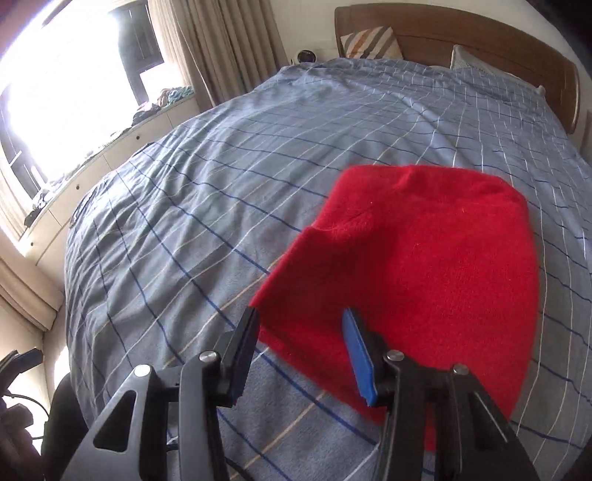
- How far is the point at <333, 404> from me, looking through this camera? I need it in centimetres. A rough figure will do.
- 11 cm
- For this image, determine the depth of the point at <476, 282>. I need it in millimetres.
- 122 mm
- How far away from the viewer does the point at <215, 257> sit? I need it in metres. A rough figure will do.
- 0.20 m
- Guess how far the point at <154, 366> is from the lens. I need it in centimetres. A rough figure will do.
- 14 cm
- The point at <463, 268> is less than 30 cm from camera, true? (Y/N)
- Y
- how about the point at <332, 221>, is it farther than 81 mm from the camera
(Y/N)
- Y
